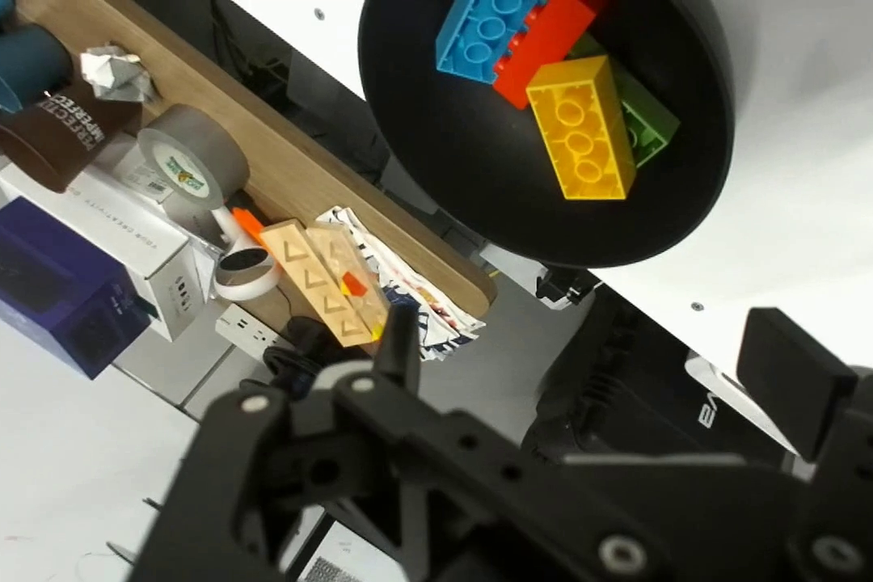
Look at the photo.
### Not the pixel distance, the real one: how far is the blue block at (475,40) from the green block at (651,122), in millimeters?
About 88 millimeters apart.

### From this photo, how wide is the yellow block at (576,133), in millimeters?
It's about 38 millimeters across.

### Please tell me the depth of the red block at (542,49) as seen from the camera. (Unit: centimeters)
26.1 centimeters.

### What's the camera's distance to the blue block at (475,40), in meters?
Somewhere near 0.264 meters.

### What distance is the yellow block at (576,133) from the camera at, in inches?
10.7 inches, roughly.

